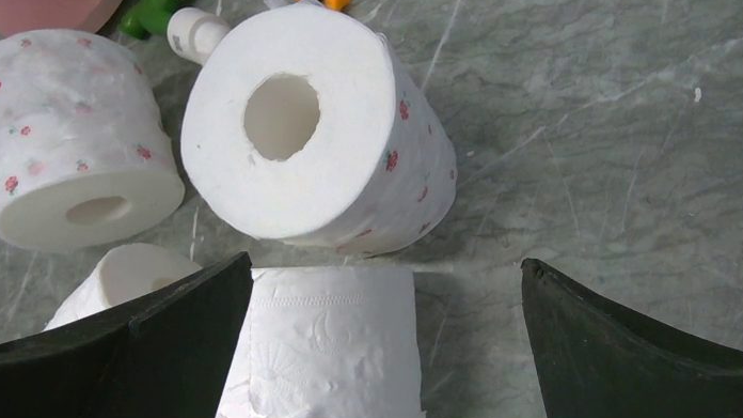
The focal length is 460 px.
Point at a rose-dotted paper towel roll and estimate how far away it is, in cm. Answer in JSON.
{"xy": [84, 186], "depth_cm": 28.3}
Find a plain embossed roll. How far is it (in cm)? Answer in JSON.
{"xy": [320, 397], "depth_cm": 19.4}
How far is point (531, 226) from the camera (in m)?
0.274
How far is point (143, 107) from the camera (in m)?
0.322
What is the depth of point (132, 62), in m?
0.334
